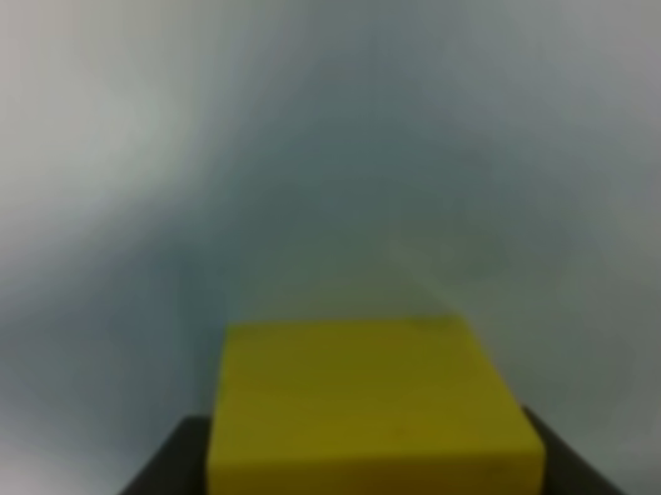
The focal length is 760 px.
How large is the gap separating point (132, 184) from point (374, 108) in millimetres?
38

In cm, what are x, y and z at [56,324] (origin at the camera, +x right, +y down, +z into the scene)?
(-4.4, 1.2, 12.3)

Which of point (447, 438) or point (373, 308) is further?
point (373, 308)

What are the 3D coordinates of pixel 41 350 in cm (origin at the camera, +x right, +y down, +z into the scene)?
(-4.7, 1.7, 12.5)

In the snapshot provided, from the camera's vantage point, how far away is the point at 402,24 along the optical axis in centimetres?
11.1

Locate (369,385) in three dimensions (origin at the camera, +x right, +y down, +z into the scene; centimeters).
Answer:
(0.6, 2.1, 11.6)

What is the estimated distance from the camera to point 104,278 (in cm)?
12.0

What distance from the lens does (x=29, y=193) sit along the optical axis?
0.113 metres

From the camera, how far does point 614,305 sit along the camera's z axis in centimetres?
12.9

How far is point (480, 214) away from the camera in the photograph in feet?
0.399

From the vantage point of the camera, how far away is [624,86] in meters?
0.117

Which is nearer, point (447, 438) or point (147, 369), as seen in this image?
point (447, 438)

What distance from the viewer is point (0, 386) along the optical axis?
126mm

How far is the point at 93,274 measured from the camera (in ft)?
0.392

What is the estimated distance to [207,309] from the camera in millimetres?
125

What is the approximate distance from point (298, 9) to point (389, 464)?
0.064 meters

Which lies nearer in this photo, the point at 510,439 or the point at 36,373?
the point at 510,439

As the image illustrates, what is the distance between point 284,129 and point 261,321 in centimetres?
3.4

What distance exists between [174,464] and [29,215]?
43mm

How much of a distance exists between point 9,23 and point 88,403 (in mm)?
62

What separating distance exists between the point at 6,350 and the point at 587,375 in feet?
0.321
